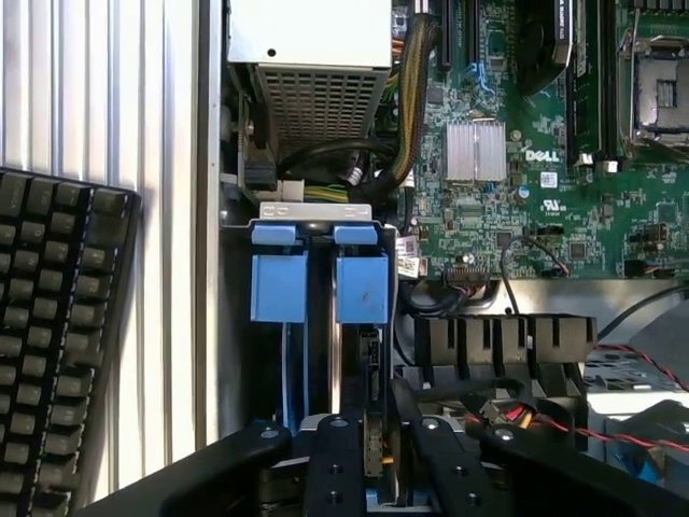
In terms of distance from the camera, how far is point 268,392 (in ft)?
0.673

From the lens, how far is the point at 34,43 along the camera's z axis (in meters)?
0.317

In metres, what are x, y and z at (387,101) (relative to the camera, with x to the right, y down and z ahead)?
(0.029, -0.110, 0.289)

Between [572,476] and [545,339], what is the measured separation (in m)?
0.170

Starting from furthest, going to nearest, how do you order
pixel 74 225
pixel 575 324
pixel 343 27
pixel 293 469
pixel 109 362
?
pixel 109 362, pixel 74 225, pixel 575 324, pixel 343 27, pixel 293 469

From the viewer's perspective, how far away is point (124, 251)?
30.0cm

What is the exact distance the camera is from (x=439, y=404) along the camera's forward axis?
0.715 ft

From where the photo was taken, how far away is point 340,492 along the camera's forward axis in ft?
0.254

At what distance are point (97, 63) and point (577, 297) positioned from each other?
16.34 inches

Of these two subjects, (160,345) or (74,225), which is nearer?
(74,225)

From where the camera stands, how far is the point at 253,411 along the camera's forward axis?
0.206m

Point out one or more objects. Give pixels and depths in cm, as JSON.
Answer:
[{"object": "finned aluminium heatsink", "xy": [474, 149], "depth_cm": 30.5}, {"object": "motherboard", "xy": [517, 162], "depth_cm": 31.5}, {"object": "matt black plastic keyboard", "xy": [54, 345], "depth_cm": 28.2}, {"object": "disk", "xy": [363, 284], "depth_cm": 16.9}, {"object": "power supply", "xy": [313, 65], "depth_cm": 16.1}]

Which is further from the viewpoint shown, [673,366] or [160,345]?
[160,345]

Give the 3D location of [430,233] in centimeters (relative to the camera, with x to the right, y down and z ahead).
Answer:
(6.3, -2.2, 31.2)

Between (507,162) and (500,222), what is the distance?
4.6cm

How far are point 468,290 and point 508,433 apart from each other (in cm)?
21.3

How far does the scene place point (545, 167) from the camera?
0.319m

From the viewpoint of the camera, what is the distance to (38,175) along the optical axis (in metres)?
0.294
